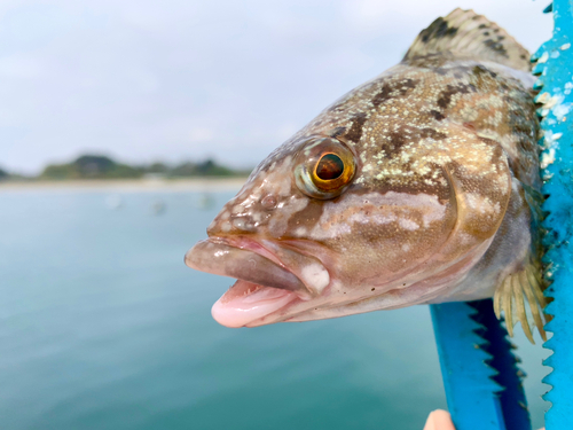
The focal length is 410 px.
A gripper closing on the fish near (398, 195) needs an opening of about 71 millimeters.
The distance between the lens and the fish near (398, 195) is 91 millimeters.
